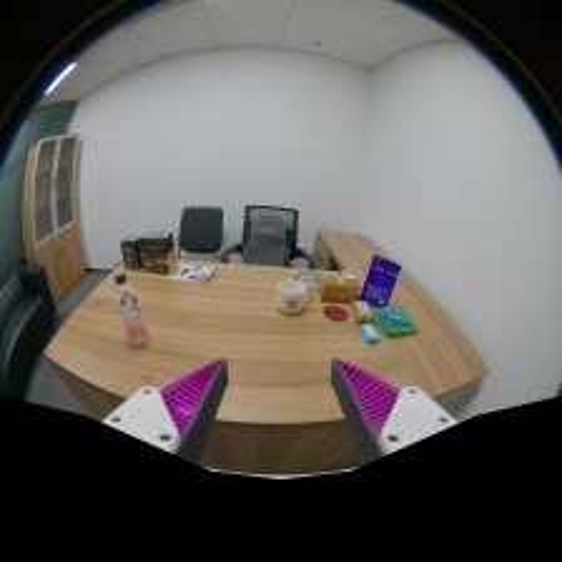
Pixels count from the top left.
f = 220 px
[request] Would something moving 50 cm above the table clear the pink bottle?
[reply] Yep
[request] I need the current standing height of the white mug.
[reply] 8.5 cm
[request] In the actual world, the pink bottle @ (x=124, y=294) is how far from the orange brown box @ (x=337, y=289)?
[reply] 68.7 cm
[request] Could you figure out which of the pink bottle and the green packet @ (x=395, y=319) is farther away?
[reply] The green packet
